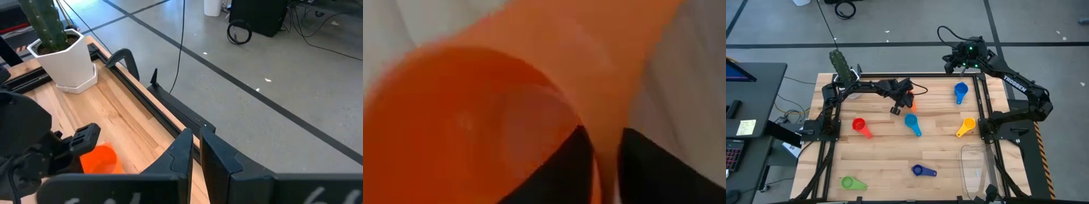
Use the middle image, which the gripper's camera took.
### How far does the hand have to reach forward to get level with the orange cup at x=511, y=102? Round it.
About 3cm along the axis.

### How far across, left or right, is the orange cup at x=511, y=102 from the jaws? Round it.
4cm left.

